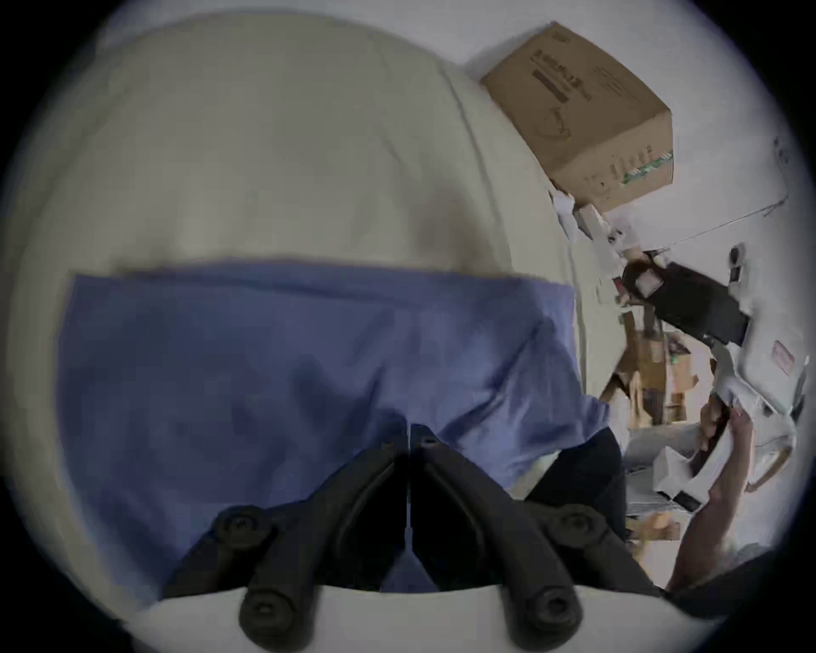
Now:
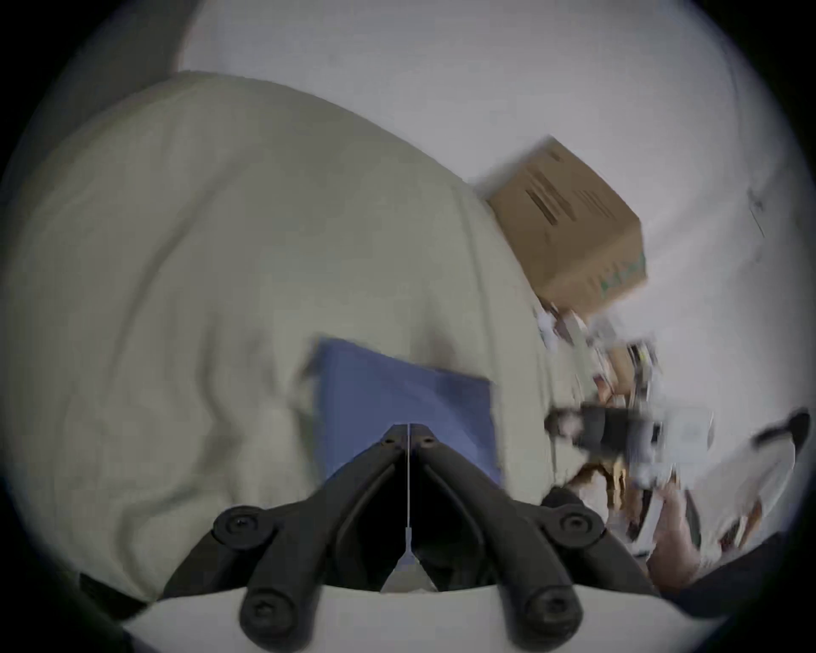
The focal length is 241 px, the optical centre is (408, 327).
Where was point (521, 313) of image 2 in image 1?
[535, 190]
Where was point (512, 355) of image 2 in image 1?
[530, 235]
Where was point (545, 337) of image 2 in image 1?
[564, 224]
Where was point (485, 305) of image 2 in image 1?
[486, 166]
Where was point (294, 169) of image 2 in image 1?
out of view
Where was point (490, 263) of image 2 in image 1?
[488, 129]
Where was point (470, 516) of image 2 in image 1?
on the gripper
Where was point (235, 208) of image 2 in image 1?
out of view
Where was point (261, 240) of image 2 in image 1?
out of view
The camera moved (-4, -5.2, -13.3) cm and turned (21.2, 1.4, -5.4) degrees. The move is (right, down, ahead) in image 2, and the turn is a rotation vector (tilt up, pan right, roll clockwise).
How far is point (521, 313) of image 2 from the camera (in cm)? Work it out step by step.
Match in image 1: (535, 190)
Lens distortion: too large to triangulate
Estimated depth ≈ 60.6 cm
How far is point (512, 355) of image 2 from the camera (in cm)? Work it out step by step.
Match in image 1: (530, 235)
Lens distortion: too large to triangulate
Estimated depth ≈ 46.1 cm
